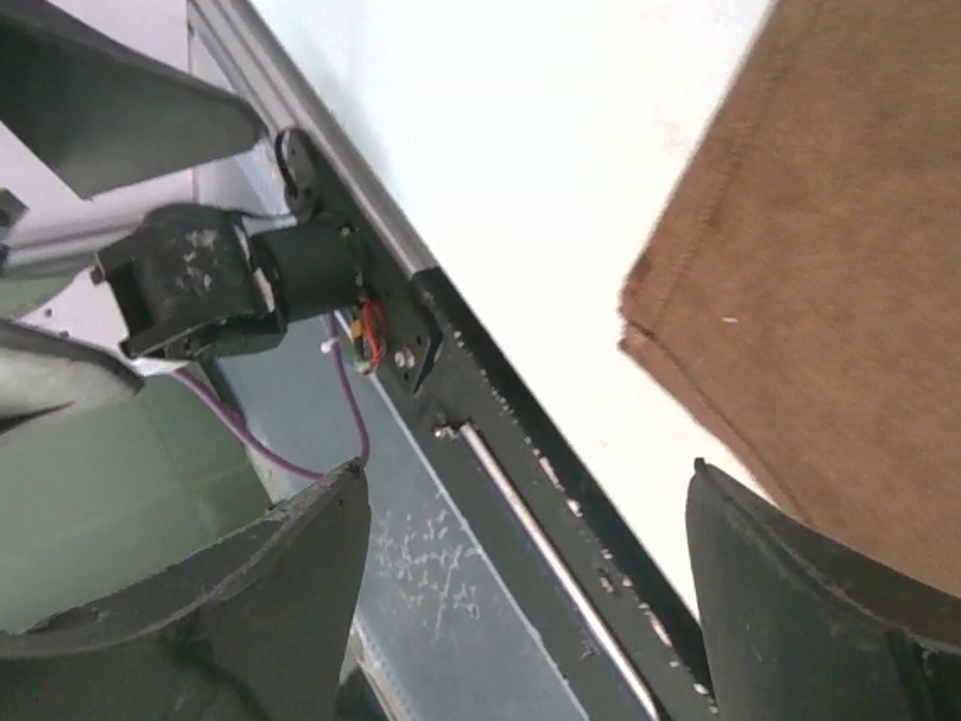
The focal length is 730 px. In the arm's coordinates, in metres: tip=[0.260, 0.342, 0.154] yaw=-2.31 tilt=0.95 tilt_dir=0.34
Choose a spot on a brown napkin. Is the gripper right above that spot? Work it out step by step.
Brown napkin: pixel (933, 298)
Going straight down, the gripper lands at: (875, 307)
Gap right in the picture ≈ 0.016 m
Gap up in the picture ≈ 0.008 m
Picture right, in the arm's axes = (cos(yaw), sin(yaw)) = (cos(-2.31), sin(-2.31)) = (-0.674, -0.739)
Picture up, in the arm's axes = (-sin(yaw), cos(yaw)) = (0.739, -0.674)
Move = gap right × picture right + gap up × picture up = 0.016 × (-0.674, -0.739) + 0.008 × (0.739, -0.674) = (-0.005, -0.017) m
Target = tip + move = (0.260, 0.342) + (-0.005, -0.017) = (0.255, 0.325) m
Distance to move = √((-0.005)² + (-0.017)²) = 0.018 m
Lined up (within 0.02 m)? 0.018 < 0.02, so yes
